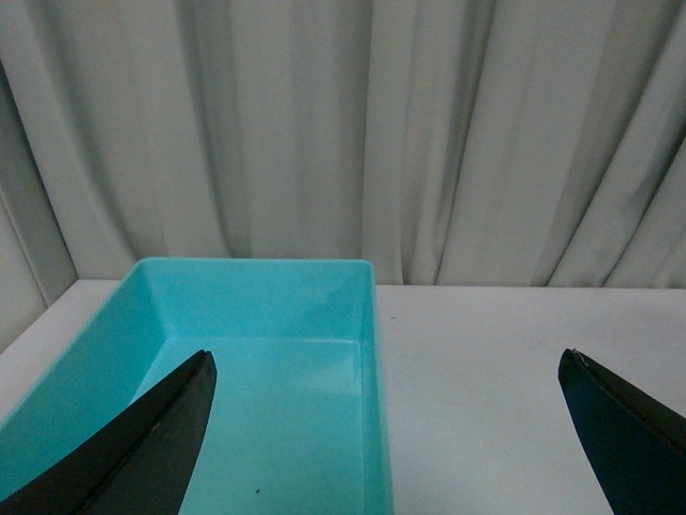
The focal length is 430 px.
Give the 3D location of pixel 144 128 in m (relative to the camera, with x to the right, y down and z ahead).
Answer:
(-0.215, -0.146, 0.460)

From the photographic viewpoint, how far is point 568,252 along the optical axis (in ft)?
1.824

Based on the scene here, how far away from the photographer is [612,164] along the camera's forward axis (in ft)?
1.576

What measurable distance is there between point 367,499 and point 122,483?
0.302 m

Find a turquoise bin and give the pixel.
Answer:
(268, 280)

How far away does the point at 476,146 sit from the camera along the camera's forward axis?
1.512 ft

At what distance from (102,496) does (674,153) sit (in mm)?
606

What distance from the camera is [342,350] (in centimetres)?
47.0

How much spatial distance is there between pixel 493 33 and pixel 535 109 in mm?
90

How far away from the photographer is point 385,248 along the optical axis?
1.764ft

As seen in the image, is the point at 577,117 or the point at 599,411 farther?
the point at 577,117

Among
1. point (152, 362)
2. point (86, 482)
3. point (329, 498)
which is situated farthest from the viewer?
point (152, 362)

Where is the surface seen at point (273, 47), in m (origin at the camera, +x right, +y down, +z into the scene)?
(-0.066, -0.209, 0.411)

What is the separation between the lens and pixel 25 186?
0.484 meters

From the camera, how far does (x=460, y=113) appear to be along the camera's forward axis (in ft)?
1.496

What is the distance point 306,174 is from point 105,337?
0.262 m

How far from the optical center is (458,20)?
402 mm

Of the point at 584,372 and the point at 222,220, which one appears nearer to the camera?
the point at 584,372
